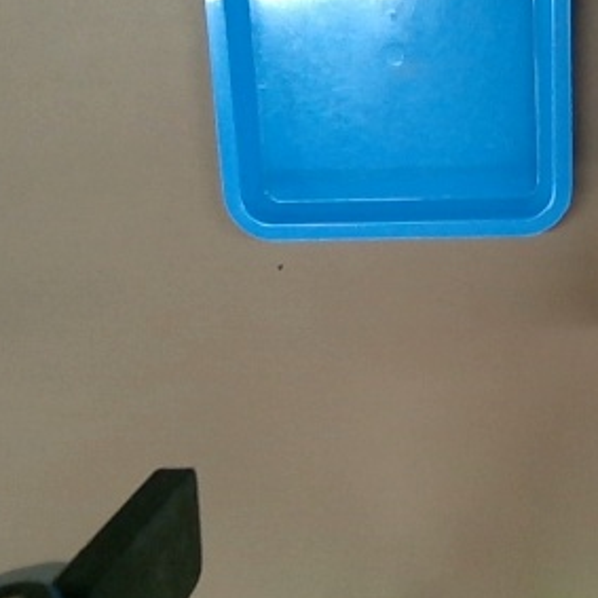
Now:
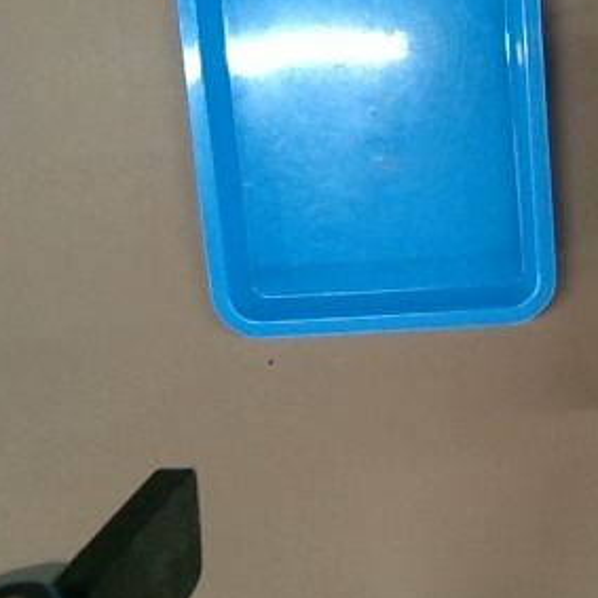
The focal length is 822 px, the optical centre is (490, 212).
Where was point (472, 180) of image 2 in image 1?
[490, 90]
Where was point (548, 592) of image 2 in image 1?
[547, 502]
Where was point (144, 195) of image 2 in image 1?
[157, 92]
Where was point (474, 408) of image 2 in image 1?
[482, 320]
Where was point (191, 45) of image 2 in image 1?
out of view
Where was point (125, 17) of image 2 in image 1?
out of view
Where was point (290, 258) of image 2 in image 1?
[303, 163]
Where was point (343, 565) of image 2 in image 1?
[347, 469]
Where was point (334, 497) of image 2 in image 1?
[340, 403]
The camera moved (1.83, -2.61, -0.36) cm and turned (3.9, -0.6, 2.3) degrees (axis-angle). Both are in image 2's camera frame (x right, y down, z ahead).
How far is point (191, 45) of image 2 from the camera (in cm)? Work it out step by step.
In image 1: out of view, so can't triangulate
Estimated depth ≈ 59.7 cm
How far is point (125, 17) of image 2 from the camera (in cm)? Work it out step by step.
In image 1: out of view, so can't triangulate
Estimated depth ≈ 62.2 cm
